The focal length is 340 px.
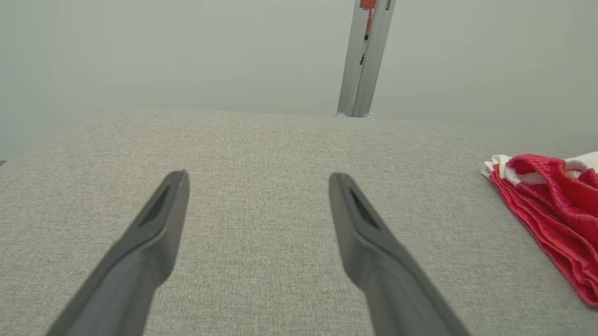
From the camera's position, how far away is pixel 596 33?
771mm

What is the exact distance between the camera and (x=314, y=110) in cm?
80.2

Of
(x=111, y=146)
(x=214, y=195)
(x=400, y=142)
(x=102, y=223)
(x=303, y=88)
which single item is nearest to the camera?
(x=102, y=223)

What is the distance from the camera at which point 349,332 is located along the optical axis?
0.208 meters

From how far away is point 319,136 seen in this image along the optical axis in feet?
1.357

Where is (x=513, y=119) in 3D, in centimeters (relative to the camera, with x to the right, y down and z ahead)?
(50.1, -11.6, 86.6)

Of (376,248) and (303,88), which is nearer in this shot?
(376,248)

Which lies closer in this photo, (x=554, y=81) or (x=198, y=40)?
(x=198, y=40)

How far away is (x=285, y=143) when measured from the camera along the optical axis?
384mm

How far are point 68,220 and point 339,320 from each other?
223mm

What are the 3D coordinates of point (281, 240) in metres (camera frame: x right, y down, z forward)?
(-0.013, 0.055, 0.258)

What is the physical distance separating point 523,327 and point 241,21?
655 mm

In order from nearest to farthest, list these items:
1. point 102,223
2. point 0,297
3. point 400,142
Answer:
point 0,297
point 102,223
point 400,142

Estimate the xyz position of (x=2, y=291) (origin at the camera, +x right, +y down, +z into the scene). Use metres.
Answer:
(-0.196, 0.083, 0.196)

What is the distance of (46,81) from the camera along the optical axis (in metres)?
0.690

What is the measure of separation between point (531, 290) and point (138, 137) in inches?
15.21

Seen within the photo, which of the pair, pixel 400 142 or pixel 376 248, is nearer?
pixel 376 248

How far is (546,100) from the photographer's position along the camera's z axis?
0.848 metres

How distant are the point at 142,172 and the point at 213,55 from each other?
46.6cm

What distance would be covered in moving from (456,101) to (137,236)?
86.6 cm

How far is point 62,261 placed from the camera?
0.721 ft

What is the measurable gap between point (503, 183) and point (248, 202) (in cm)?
23.2

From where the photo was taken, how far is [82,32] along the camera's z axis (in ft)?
2.125
